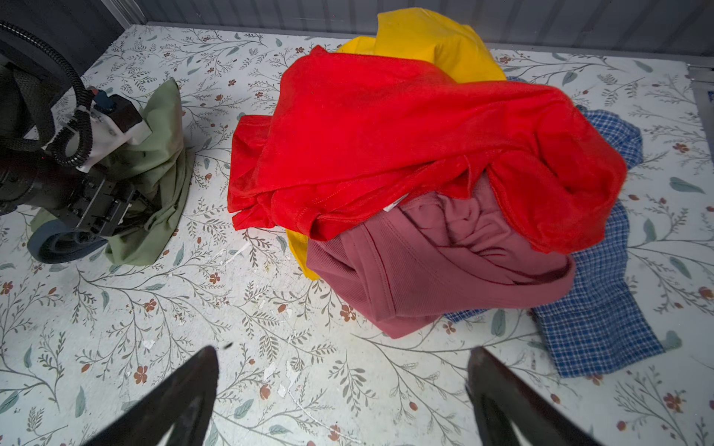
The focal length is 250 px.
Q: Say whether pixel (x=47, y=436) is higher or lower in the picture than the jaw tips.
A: lower
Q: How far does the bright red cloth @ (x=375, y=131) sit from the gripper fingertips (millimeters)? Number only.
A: 178
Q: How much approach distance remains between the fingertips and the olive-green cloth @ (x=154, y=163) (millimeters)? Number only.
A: 257
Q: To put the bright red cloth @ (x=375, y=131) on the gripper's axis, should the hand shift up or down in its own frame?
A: up
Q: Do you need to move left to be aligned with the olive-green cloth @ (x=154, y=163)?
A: yes
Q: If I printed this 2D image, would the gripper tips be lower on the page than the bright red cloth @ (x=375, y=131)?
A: yes
